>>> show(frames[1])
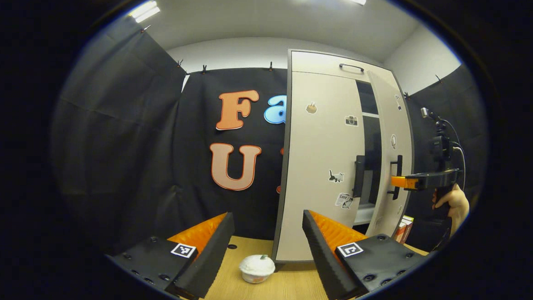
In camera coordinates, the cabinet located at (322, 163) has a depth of 42.4 cm.
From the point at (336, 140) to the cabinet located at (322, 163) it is 9.8 cm.
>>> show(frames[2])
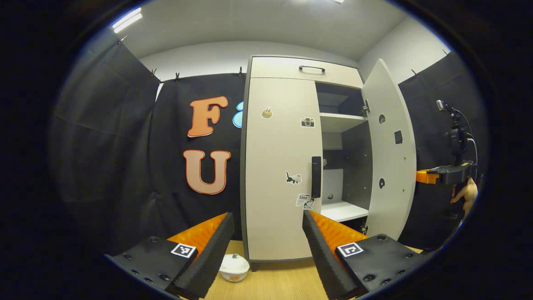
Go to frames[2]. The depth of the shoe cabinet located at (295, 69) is 52.2 cm.
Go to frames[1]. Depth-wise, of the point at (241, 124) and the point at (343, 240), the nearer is the point at (343, 240).
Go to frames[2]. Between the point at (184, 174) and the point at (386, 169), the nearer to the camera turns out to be the point at (386, 169).
